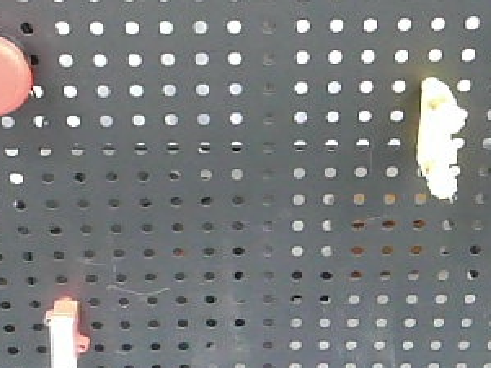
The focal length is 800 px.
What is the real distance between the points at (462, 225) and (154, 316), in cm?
17.5
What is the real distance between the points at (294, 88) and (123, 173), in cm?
9.7
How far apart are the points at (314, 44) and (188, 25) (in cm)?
5.9
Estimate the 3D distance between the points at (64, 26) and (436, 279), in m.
0.234
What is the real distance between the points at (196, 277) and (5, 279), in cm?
10.2
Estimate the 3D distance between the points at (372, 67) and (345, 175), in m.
0.059
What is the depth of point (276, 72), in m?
0.384
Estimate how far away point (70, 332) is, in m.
0.429
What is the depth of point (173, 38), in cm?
37.3
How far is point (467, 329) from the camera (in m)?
0.451
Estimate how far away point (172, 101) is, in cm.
38.8
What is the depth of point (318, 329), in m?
0.450
